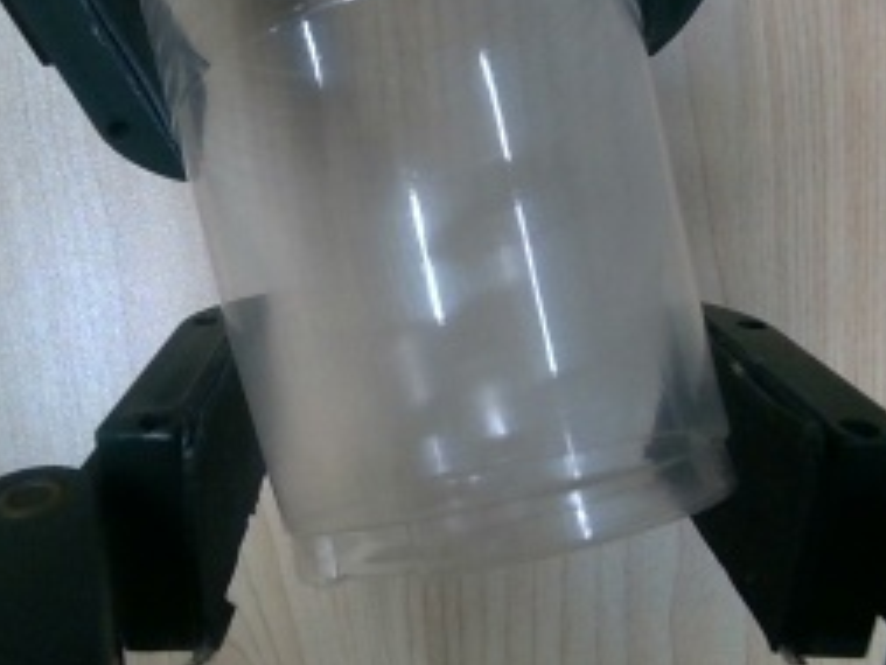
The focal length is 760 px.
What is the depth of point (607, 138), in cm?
7.6
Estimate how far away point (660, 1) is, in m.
0.090
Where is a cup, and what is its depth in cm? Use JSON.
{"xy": [457, 253], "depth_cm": 7.3}
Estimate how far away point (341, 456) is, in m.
0.076
